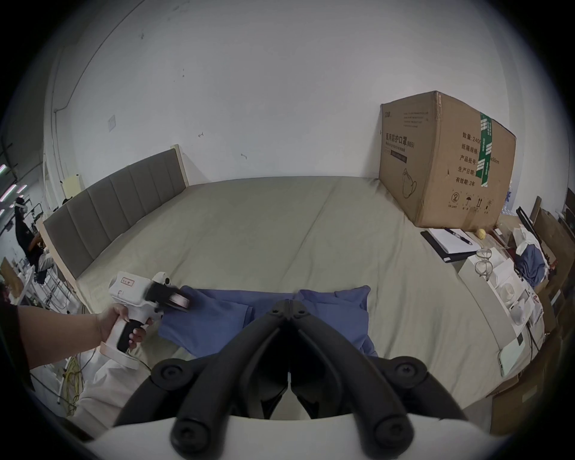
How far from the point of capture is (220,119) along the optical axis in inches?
38.30

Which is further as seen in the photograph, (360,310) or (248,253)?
(248,253)

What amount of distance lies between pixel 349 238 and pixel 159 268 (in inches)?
24.30

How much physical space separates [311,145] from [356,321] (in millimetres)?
1020

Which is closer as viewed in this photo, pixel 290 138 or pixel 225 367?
pixel 225 367

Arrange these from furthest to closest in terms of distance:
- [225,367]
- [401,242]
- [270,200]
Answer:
1. [270,200]
2. [401,242]
3. [225,367]

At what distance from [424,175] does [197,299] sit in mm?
784

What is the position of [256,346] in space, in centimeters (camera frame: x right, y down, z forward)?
(-1.3, 5.0, 6.2)

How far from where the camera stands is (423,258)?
392mm

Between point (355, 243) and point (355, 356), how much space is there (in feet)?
1.526

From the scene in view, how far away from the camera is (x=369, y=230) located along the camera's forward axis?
0.530 meters

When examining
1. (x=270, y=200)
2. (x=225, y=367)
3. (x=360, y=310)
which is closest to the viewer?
(x=225, y=367)

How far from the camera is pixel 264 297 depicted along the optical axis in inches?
13.71

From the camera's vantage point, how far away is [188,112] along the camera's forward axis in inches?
37.49

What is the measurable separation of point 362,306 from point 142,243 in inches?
33.47

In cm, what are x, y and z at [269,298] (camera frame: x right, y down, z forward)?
(-3.9, 14.7, 34.6)

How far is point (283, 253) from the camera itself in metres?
0.470

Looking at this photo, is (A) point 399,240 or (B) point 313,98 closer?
(A) point 399,240

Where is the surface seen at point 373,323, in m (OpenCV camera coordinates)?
(0.169, 0.182, 0.275)

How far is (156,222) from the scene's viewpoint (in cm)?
74.7

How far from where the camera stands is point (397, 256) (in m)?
0.415

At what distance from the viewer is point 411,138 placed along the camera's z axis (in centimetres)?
50.5

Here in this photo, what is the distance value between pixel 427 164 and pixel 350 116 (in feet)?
2.091
